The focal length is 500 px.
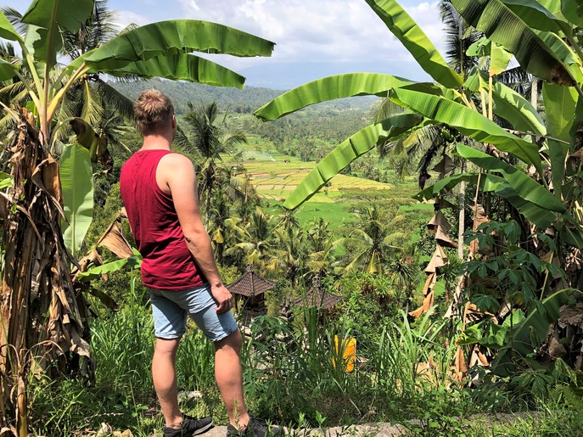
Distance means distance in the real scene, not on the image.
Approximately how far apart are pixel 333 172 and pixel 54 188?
208cm

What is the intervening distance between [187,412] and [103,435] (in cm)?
57

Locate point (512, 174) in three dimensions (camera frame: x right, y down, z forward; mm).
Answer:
(1517, -302, 3375)

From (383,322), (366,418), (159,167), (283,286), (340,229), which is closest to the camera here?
(159,167)

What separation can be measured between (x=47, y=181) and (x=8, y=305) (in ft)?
2.22

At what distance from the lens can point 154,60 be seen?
11.3ft

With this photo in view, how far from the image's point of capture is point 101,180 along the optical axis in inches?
1071

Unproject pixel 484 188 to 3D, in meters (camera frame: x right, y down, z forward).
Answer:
(1.44, -0.22, 3.69)

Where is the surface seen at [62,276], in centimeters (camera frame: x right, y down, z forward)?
(-128, 32, 278)

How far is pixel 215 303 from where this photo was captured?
242 cm

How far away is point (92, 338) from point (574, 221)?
11.0 ft

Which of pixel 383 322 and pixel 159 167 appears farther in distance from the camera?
pixel 383 322

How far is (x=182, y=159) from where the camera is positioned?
2.35 meters

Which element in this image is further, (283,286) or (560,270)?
(283,286)

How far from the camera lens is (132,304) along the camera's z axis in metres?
3.68

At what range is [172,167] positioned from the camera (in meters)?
2.32

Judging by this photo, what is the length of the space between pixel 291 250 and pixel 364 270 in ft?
24.4

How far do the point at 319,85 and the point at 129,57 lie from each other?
1.47 metres

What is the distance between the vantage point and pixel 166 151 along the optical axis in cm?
243

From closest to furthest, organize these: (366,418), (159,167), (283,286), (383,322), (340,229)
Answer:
(159,167)
(366,418)
(383,322)
(283,286)
(340,229)

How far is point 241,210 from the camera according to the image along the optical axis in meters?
40.3

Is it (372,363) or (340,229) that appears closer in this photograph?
(372,363)

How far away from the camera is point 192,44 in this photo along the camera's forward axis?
120 inches
